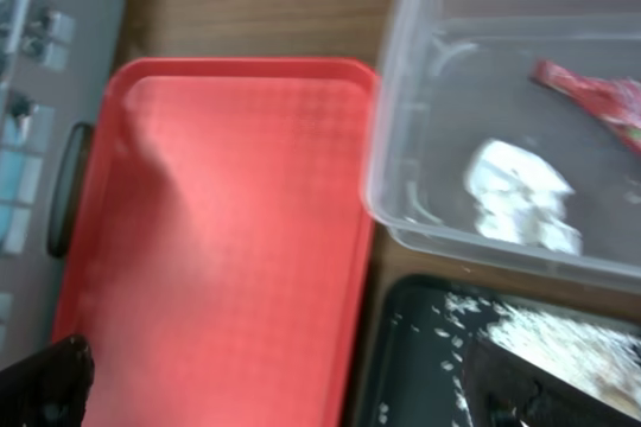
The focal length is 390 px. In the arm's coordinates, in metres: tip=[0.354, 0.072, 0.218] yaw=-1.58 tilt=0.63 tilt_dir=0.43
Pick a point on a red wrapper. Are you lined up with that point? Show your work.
Red wrapper: pixel (613, 101)
Spot straight below the gripper: (360, 294)
Error right in the image ~ 0.172 m
Error up in the image ~ 0.133 m
Image right, in the arm's axes = (cos(yaw), sin(yaw)) = (cos(-1.58), sin(-1.58)) = (-0.009, -1.000)
Image up, in the arm's axes = (-sin(yaw), cos(yaw)) = (1.000, -0.009)
Move = error right * image right + error up * image up = 0.172 * (-0.009, -1.000) + 0.133 * (1.000, -0.009) = (0.131, -0.173) m
Goal = tip + move = (0.354, 0.072) + (0.131, -0.173) = (0.485, -0.101) m
Distance to move = sqrt(0.131**2 + (-0.173)**2) = 0.217 m
Lined up (within 0.02 m)? 0.217 >= 0.02, so no
